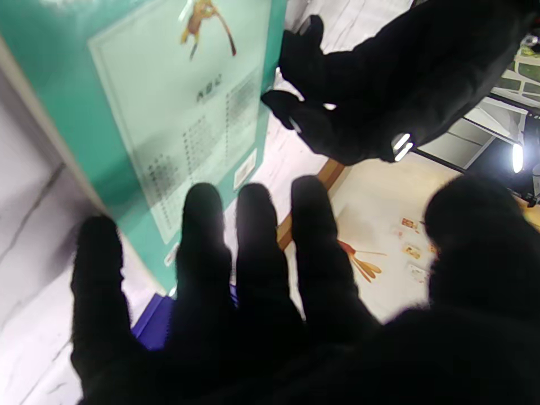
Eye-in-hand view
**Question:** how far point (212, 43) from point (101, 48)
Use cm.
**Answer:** 5.9 centimetres

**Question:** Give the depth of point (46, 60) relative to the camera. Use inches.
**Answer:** 2.8 inches

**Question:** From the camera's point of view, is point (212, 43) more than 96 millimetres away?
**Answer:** yes

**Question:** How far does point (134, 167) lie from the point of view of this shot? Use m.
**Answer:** 0.126 metres

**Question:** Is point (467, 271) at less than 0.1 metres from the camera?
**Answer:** yes

